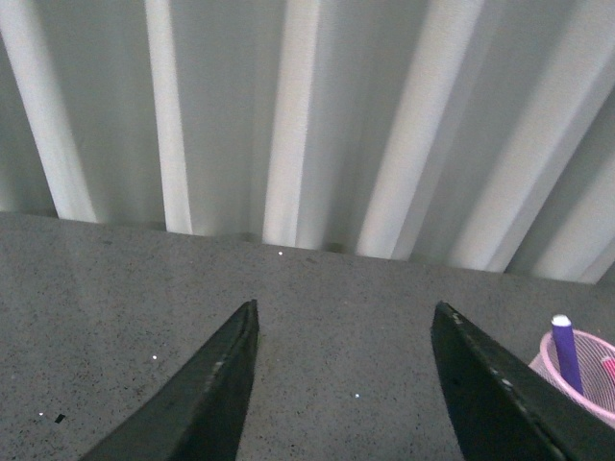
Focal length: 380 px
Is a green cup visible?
no
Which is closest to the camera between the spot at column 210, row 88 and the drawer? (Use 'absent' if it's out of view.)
absent
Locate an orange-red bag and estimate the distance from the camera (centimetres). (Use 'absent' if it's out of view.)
absent
